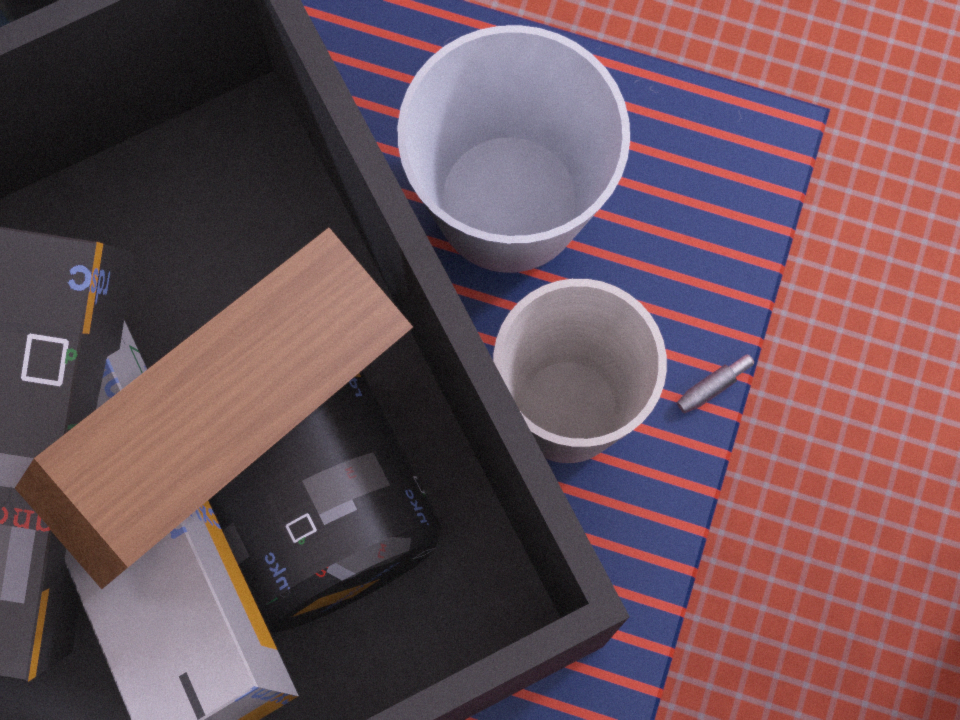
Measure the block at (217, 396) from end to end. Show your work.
Real size ≈ 14.0 cm
Endpoints: (55, 534), (366, 272)
Size in the image = √((366 - 55)² + (534 - 272)²) = 407 px
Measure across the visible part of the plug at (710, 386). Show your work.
Real size ≈ 3.8 cm
Endpoints: (680, 407), (752, 358)
Size in the image = √((752 - 680)² + (407 - 358)²) = 87 px
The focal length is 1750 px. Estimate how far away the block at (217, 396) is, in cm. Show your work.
Depth = focal length · real size / size in the image = 1750 · 14.0 / 407 = 60.2 cm
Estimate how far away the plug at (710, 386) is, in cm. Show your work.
Depth = focal length · real size / size in the image = 1750 · 3.8 / 87 = 76.4 cm
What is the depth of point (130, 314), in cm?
74.6
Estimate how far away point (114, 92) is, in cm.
72.0
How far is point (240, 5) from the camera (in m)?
0.704
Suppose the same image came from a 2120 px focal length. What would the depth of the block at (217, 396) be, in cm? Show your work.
Depth = focal length · real size / size in the image = 2120 · 14.0 / 407 = 72.9 cm
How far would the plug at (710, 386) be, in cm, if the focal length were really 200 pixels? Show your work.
Depth = focal length · real size / size in the image = 200 · 3.8 / 87 = 8.7 cm
